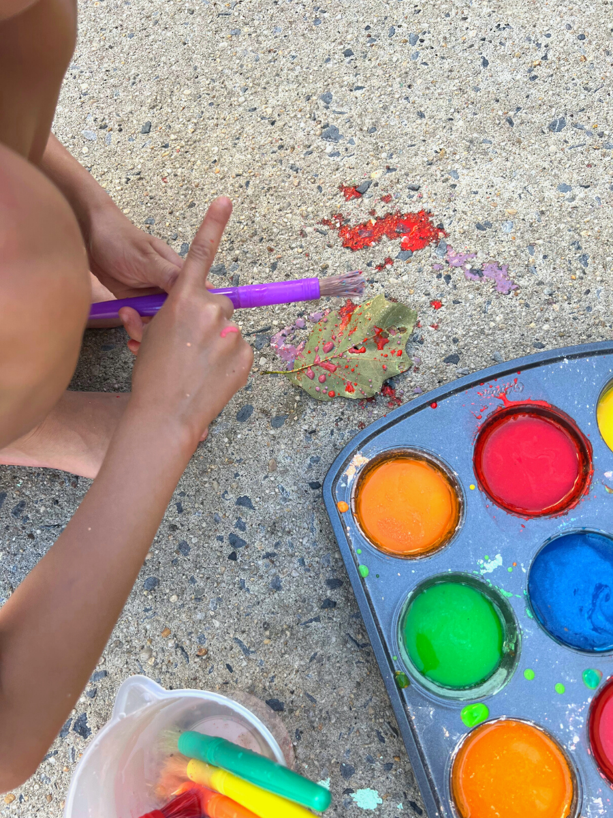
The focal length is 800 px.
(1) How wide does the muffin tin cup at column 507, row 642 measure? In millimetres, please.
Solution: It measures about 69 mm.
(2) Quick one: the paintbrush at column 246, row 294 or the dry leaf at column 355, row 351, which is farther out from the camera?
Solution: It's the dry leaf.
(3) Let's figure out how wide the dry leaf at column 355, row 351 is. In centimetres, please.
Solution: Something like 5.6 cm.
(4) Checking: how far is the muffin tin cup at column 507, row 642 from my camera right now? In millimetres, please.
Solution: Maybe 422 mm.
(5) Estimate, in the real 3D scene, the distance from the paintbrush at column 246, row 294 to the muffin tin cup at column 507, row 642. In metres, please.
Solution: They're about 0.228 m apart.
